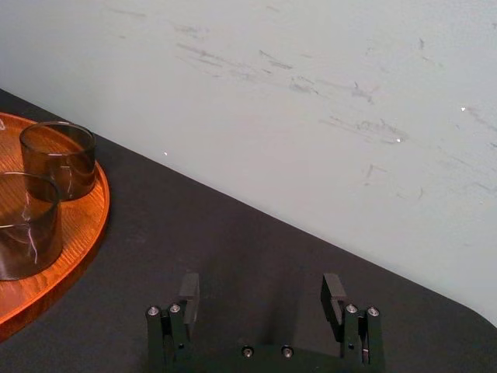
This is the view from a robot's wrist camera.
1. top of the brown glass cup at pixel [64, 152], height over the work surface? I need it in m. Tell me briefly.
It reaches 0.064 meters.
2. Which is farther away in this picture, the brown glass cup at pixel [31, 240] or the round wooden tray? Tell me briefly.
The round wooden tray.
